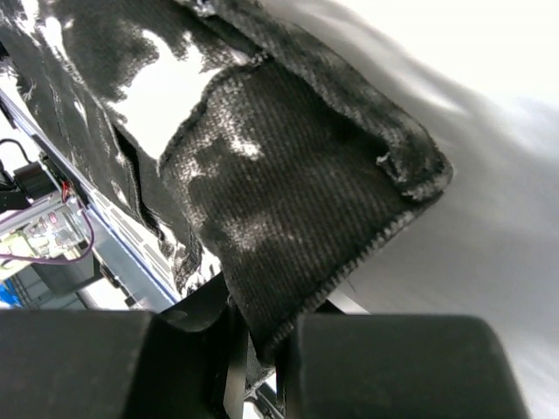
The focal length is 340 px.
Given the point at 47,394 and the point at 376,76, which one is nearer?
the point at 47,394

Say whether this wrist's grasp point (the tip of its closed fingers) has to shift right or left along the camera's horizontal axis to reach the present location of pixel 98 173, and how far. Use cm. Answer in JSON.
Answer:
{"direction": "left", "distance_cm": 13.1}

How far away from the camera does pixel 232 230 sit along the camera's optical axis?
0.08m

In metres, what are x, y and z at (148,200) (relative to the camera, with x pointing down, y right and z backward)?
(-0.008, -0.074, -0.192)

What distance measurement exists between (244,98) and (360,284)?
0.08 m

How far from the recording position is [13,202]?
1.874 ft

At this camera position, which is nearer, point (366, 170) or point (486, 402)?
point (486, 402)

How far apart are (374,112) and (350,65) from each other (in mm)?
13

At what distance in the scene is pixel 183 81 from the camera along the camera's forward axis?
8.4 centimetres

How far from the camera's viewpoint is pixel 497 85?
6.0cm

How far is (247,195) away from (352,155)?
0.03 meters

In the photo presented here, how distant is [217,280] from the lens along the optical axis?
0.331ft

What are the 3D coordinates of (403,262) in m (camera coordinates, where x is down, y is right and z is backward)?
(0.014, 0.037, -0.102)

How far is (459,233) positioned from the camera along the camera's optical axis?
82mm

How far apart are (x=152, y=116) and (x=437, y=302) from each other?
0.318 feet

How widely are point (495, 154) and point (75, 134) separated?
27.4cm

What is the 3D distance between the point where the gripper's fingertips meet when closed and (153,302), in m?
0.60

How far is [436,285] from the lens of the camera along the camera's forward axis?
0.10 meters

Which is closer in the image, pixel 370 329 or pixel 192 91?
pixel 370 329

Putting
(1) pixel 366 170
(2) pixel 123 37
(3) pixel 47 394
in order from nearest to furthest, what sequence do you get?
(3) pixel 47 394 < (1) pixel 366 170 < (2) pixel 123 37

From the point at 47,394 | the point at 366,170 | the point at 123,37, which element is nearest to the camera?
the point at 47,394

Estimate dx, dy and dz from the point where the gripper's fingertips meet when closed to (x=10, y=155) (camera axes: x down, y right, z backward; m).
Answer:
(-0.157, -0.636, -0.656)

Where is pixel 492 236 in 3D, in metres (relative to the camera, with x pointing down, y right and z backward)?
(0.005, 0.048, -0.076)

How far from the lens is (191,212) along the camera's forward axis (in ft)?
0.29

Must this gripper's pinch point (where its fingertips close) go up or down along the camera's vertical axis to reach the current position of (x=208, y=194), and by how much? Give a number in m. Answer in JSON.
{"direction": "up", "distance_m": 0.022}

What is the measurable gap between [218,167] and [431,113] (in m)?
0.05

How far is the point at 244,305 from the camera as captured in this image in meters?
0.08
